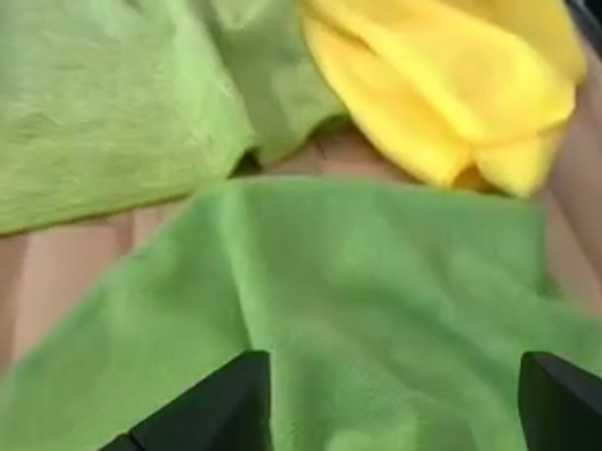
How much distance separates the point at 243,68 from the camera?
1.223ft

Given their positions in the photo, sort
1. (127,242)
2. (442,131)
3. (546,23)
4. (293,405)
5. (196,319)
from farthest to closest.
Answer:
(546,23) → (442,131) → (127,242) → (196,319) → (293,405)

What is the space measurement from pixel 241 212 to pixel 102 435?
0.106m

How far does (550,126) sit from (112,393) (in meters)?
0.227

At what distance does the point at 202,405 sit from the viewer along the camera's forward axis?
0.082m

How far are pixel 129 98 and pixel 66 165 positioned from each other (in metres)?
0.058

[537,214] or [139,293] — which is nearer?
[139,293]

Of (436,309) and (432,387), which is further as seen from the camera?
(436,309)

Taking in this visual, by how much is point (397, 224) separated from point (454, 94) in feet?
0.277

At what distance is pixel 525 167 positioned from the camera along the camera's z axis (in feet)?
1.000

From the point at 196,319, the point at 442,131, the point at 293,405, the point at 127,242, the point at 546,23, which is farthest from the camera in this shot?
the point at 546,23

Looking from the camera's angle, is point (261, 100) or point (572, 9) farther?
point (572, 9)

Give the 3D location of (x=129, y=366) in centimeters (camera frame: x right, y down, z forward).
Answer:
(-6.4, 5.3, 24.7)

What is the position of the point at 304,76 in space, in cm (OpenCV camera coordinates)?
(0.2, -8.4, 37.8)

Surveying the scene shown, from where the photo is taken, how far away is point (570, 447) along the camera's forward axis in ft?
0.272

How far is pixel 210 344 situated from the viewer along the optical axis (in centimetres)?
25.6

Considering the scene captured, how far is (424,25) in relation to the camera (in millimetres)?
381

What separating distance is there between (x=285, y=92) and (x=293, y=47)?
1.43 inches

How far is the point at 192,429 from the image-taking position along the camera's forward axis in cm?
7.5

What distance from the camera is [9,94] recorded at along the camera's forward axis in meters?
0.352

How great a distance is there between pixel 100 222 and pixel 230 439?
0.786 feet

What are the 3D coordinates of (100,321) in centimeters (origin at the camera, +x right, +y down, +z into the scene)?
(-7.7, 3.8, 25.9)

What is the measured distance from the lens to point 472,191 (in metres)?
0.309
